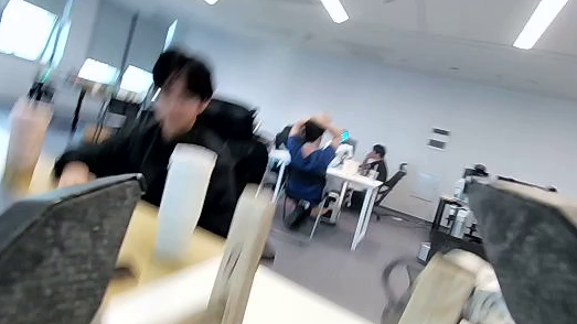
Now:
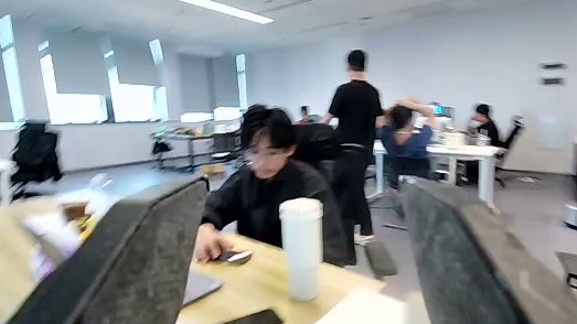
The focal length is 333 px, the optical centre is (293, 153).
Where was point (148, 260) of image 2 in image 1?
on the gripper
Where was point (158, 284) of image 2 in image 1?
on the gripper
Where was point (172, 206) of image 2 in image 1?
on the gripper
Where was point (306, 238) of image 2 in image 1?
[191, 190]
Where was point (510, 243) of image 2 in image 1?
on the gripper
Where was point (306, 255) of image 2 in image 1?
[185, 207]
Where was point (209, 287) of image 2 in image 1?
hidden
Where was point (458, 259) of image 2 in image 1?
on the gripper
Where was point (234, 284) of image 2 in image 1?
hidden
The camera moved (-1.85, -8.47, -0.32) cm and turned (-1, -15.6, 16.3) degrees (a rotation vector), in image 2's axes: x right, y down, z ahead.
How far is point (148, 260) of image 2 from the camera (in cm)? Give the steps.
Match in image 1: it moves with the camera, so can't triangulate
Depth ~ 6.8 cm
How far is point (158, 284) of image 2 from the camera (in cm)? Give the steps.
Match in image 1: it moves with the camera, so can't triangulate
Depth ~ 7.1 cm
